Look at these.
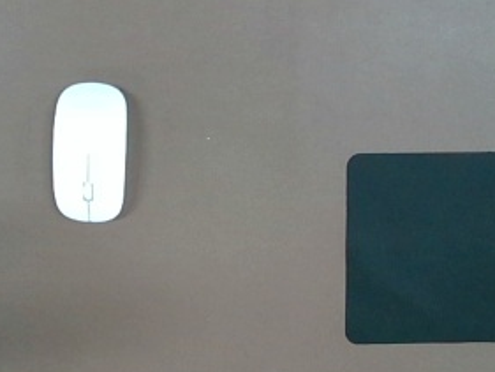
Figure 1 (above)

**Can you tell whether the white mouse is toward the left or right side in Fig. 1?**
left

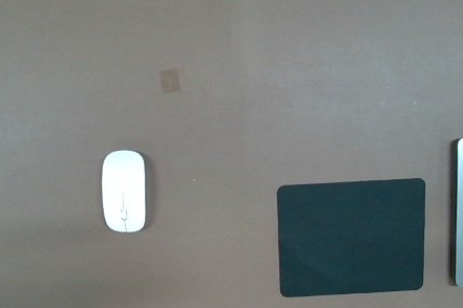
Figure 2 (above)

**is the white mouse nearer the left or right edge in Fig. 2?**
left

